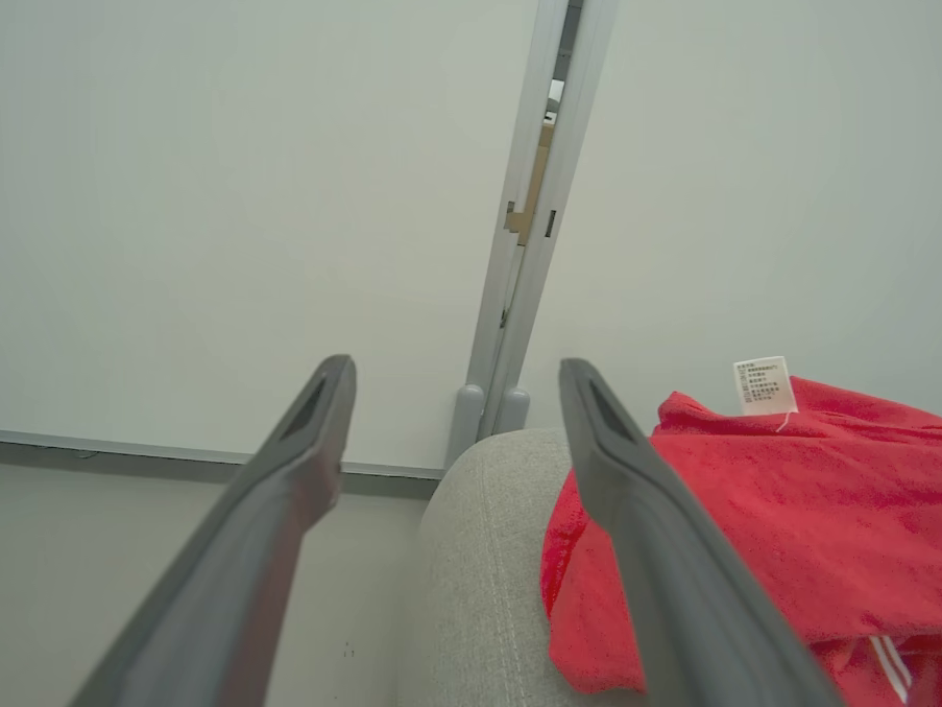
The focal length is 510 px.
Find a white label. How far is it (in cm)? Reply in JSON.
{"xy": [762, 385], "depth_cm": 26.3}
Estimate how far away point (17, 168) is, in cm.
58.7
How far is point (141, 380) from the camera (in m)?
0.708
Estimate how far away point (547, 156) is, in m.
0.629
